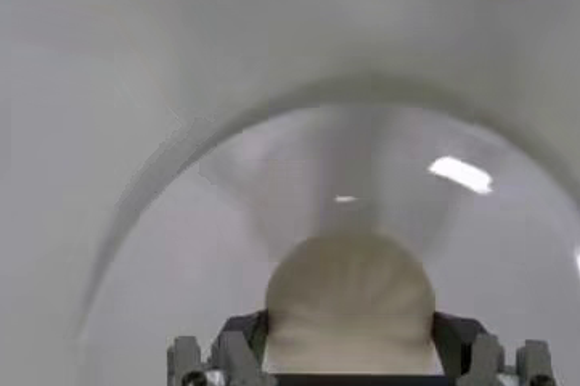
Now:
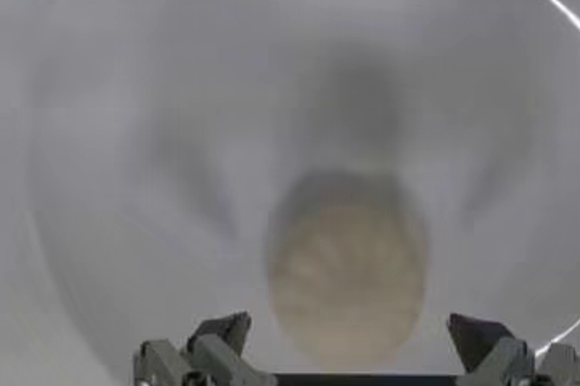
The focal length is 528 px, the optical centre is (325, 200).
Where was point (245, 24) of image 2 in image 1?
[277, 259]
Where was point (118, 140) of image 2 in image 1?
[159, 363]
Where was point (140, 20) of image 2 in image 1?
[185, 260]
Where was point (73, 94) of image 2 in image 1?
[122, 326]
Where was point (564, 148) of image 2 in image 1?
[557, 368]
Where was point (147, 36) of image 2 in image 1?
[190, 273]
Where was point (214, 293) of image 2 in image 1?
out of view
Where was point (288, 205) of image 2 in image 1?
out of view
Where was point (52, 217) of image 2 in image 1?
out of view
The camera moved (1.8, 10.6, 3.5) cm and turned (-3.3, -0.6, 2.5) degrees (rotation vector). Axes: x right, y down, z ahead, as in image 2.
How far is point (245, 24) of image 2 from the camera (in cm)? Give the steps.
Match in image 1: (277, 259)
Lens distortion: small
Without the rotation = (277, 259) rotated by (3.3, 0.6, -2.5) degrees = (285, 230)
Parallax in y = 230 - 24 = 206 px
Pixels from centre = 230 - 200 = 30 px
Depth = (focal length * move down - pixels from centre * move ahead) / parallax = (528 * 10.6 - 30 * 3.5) / 206 = (5596.8 - 105) / 206 = 5491.8 / 206 = 26.7 cm
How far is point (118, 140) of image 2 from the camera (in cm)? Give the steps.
Match in image 1: (159, 363)
Lens distortion: small
Without the rotation = (159, 363) rotated by (3.3, 0.6, -2.5) degrees = (174, 337)
Parallax in y = 337 - 140 = 197 px
Pixels from centre = 337 - 200 = 137 px
Depth = (focal length * move down - pixels from centre * move ahead) / parallax = (528 * 10.6 - 137 * 3.5) / 197 = (5596.8 - 479.5) / 197 = 5117.3 / 197 = 26.0 cm
